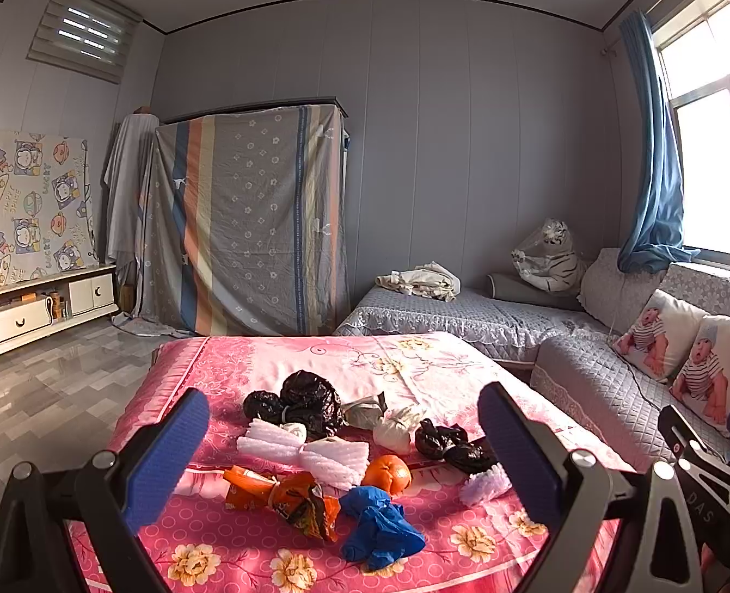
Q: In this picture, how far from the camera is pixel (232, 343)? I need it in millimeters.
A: 735 millimeters.
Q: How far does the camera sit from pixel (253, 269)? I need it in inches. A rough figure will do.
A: Pixel (253, 269) sits about 83 inches away.
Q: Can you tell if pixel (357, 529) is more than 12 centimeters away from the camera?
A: Yes
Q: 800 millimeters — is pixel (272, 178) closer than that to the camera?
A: No
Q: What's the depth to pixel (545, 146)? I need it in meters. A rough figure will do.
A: Depth: 2.14 meters.
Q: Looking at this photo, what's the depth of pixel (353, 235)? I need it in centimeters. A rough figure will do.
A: I'd estimate 250 centimeters.
